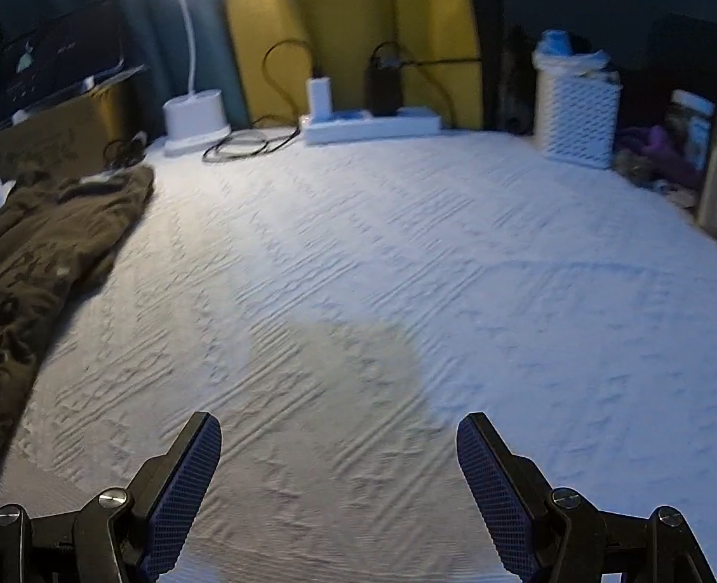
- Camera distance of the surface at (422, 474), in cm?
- About 15.9 cm
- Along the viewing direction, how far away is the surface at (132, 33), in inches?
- About 17.2 in
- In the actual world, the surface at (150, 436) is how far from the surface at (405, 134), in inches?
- About 18.5 in
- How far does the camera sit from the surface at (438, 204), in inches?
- About 13.7 in
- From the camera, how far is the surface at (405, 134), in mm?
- About 503 mm
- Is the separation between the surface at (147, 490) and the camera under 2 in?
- No
